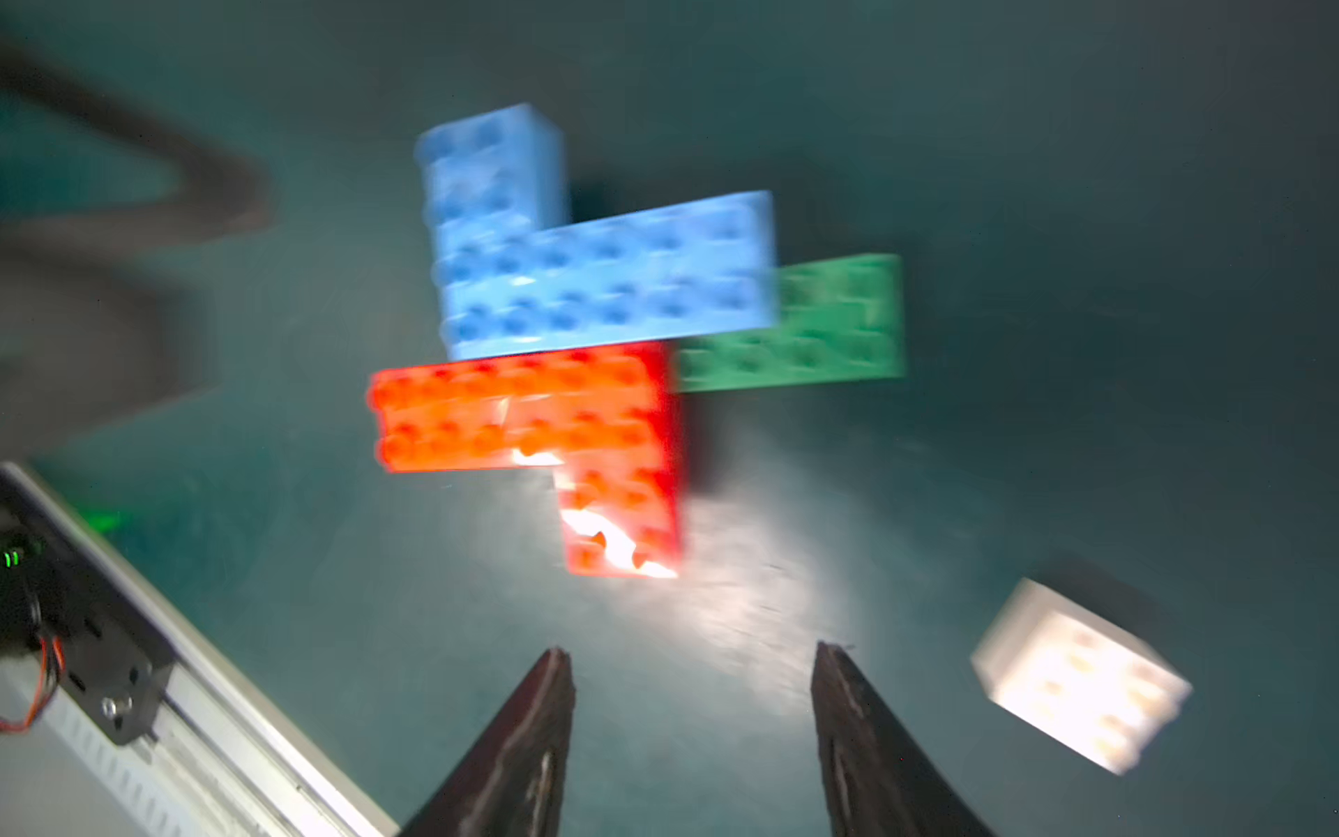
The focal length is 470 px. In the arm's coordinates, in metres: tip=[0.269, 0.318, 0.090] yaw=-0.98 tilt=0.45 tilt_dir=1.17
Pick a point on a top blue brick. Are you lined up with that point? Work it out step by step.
Top blue brick: at (495, 184)
Spot straight below the gripper: (742, 543)
Gap right in the image ≈ -0.069 m
Gap up in the image ≈ 0.109 m
Image right, in the arm's axes = (cos(yaw), sin(yaw)) = (cos(-0.98), sin(-0.98)) = (0.557, -0.830)
Image up, in the arm's axes = (-sin(yaw), cos(yaw)) = (0.830, 0.557)
Move = gap right * image right + gap up * image up = -0.069 * (0.557, -0.830) + 0.109 * (0.830, 0.557) = (0.052, 0.118) m
New position = tip + move = (0.269, 0.318) + (0.052, 0.118) = (0.321, 0.436) m
Length of the move = sqrt(0.052^2 + 0.118^2) = 0.129 m
Lined up (within 0.02 m)? 0.129 >= 0.02, so no
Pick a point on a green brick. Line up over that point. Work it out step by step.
Green brick: at (834, 338)
Spot straight below the gripper: (742, 543)
Gap right in the image ≈ 0.028 m
Gap up in the image ≈ 0.068 m
Image right, in the arm's axes = (cos(yaw), sin(yaw)) = (cos(-0.98), sin(-0.98)) = (0.557, -0.830)
Image up, in the arm's axes = (-sin(yaw), cos(yaw)) = (0.830, 0.557)
Move = gap right * image right + gap up * image up = 0.028 * (0.557, -0.830) + 0.068 * (0.830, 0.557) = (0.072, 0.015) m
New position = tip + move = (0.269, 0.318) + (0.072, 0.015) = (0.341, 0.333) m
Length of the move = sqrt(0.072^2 + 0.015^2) = 0.074 m
Lined up before moving (within 0.02 m)? 0.074 >= 0.02, so no
